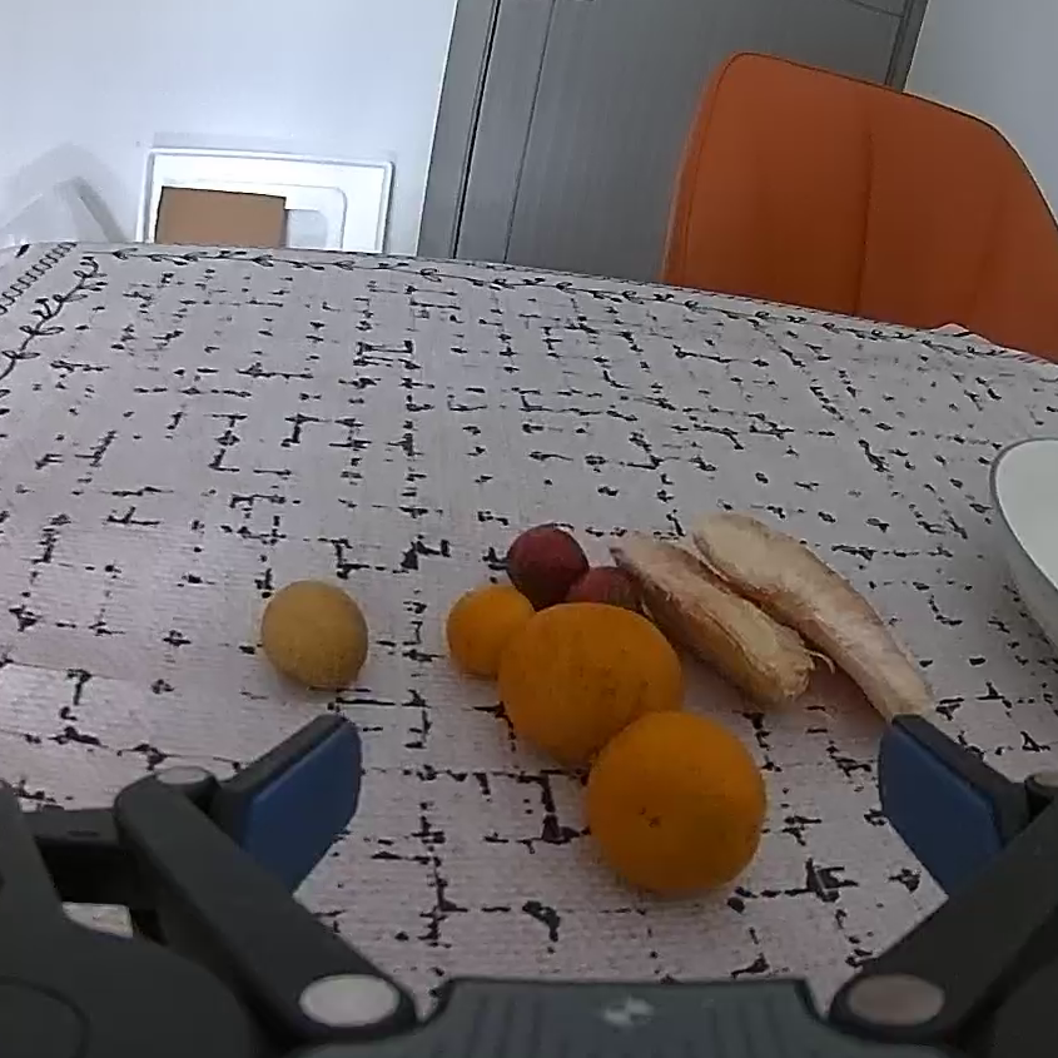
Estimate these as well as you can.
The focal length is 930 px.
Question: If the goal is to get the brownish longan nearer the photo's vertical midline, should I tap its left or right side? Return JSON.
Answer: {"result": "left"}

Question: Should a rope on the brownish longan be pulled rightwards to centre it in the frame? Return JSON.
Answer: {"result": "yes"}

